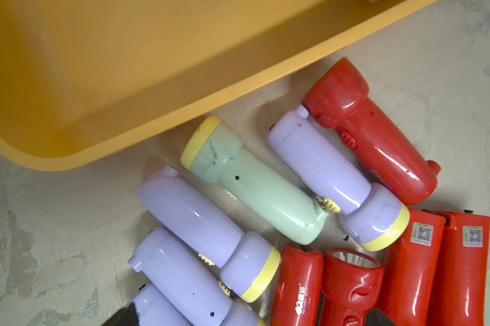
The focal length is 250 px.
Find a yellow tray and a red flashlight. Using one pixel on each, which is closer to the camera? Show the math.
Yellow tray: pixel (89, 54), depth ≈ 21.8 cm
Red flashlight: pixel (338, 102), depth ≈ 18.7 cm
Depths: 18.7 < 21.8
Answer: red flashlight
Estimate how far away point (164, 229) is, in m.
0.208
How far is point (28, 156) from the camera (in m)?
0.139
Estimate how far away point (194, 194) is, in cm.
19.9
